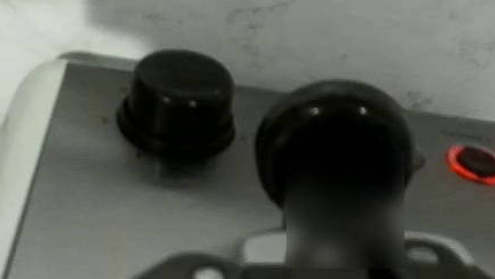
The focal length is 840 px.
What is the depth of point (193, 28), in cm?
24.6
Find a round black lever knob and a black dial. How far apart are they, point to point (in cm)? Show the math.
Round black lever knob: at (336, 116), depth ≈ 16.3 cm
Black dial: at (180, 98), depth ≈ 19.3 cm
Difference across the image ≈ 3.0 cm
Depth difference = 19.3 - 16.3 = 3.0 cm
Total distance = √(difference across the image² + depth difference²) = √(3.0² + 3.0²) = 4.2 cm
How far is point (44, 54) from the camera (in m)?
0.25
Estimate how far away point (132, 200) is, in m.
0.19
